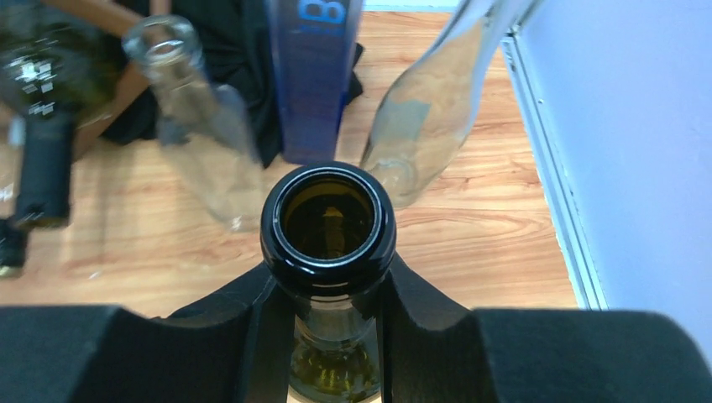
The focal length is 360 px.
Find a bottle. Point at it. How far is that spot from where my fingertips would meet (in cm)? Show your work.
Where the fingertips would meet: at (338, 246), depth ≈ 14.9 cm
Bottle: at (203, 129), depth ≈ 21.0 cm
Ahead = object depth - fingertip depth = 21.0 - 14.9 = 6.1 cm
Right of the fingertips ≈ -8.1 cm
Down from the fingertips ≈ -6.0 cm
Distance = √(ahead² + right² + down²) = √(6.1² + (-8.1)² + (-6.0)²) = 11.8 cm
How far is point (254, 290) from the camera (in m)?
0.090
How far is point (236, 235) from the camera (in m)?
0.393
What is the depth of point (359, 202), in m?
0.100
